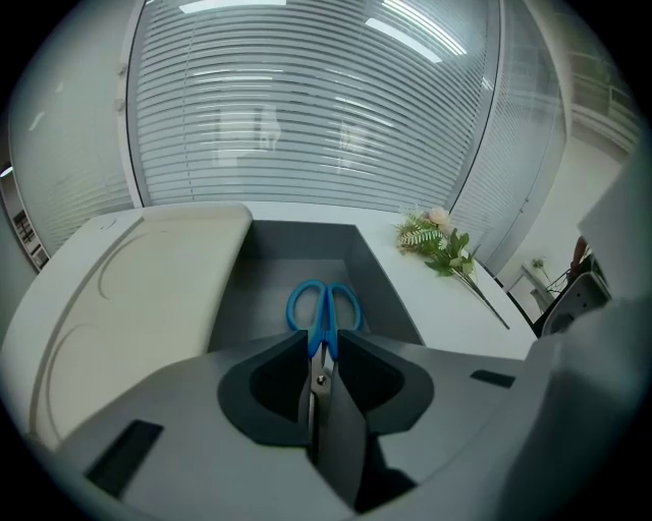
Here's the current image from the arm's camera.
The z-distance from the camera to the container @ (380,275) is 14 centimeters.
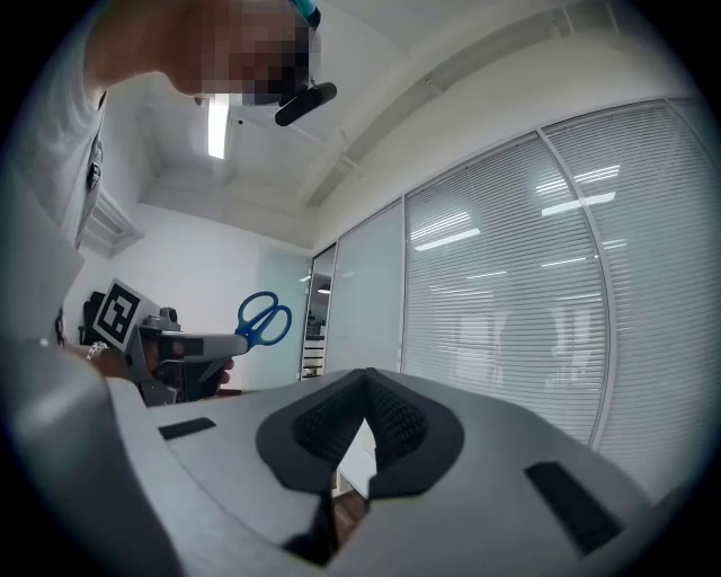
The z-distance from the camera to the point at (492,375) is 64 centimeters.
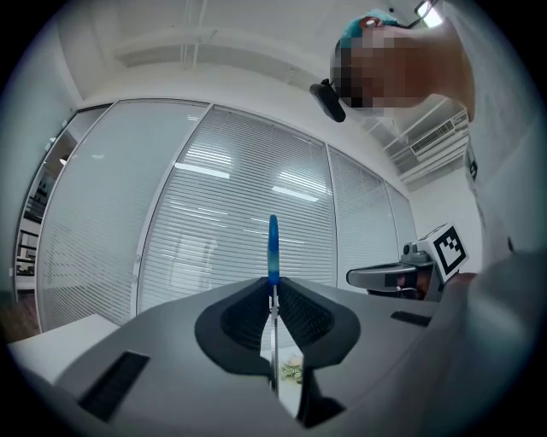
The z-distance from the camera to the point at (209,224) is 60 centimeters.
